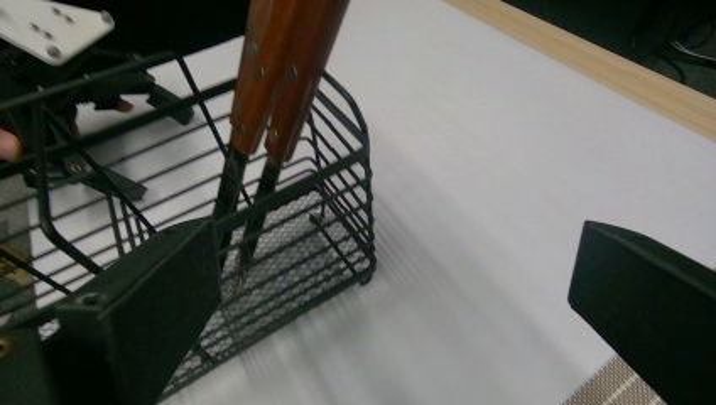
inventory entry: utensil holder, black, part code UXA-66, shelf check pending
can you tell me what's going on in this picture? a black wire basket holding two utensils with brown handles sits on a white surface, with dark gripper jaws in the foreground and some other equipment at the left.
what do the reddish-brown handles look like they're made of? wood
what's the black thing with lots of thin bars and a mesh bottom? a wire basket
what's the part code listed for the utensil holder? the part code is UXA-66.
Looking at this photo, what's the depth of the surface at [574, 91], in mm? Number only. 350
